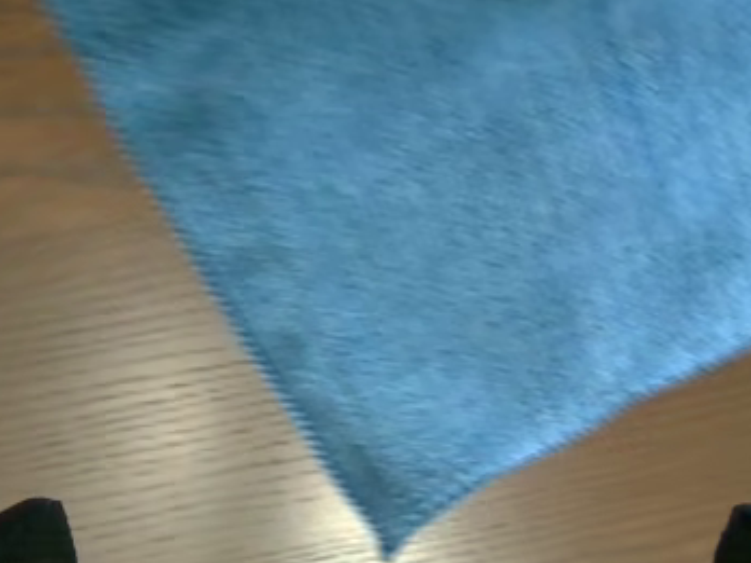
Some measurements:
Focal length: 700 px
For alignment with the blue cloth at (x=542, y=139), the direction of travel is right.
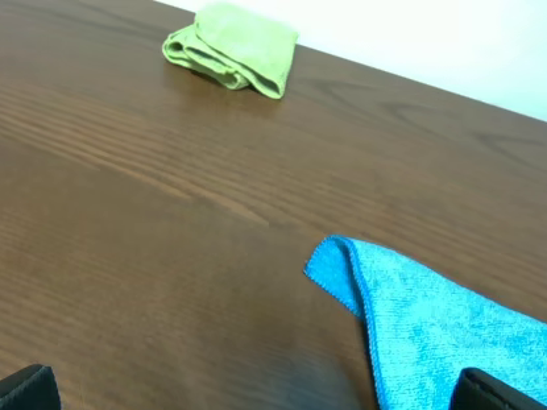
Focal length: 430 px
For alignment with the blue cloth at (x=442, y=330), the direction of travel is right.
